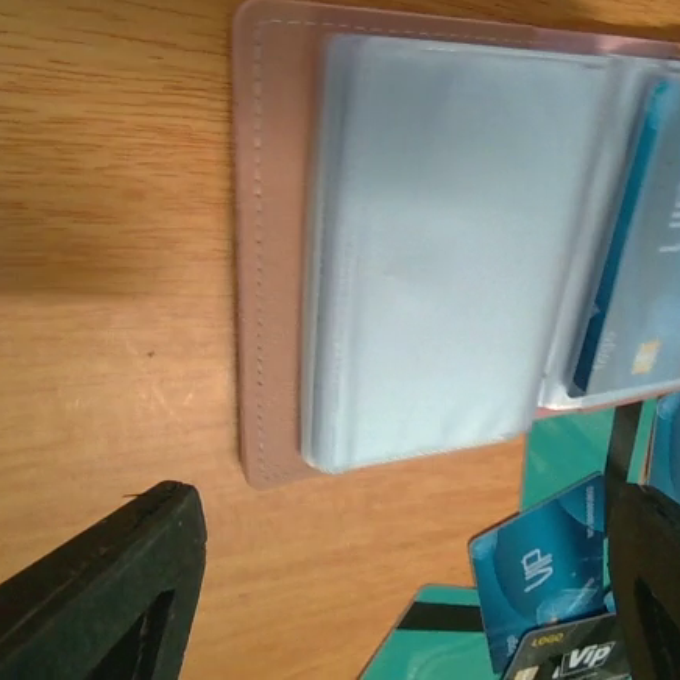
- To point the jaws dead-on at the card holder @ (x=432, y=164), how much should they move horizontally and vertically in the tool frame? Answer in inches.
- 0.2 in right, 1.7 in up
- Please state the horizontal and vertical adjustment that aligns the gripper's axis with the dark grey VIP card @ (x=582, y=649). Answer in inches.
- 2.9 in right, 6.9 in down
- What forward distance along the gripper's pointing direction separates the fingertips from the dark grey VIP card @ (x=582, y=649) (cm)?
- 9.8 cm
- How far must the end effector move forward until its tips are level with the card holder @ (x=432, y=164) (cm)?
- 5.1 cm
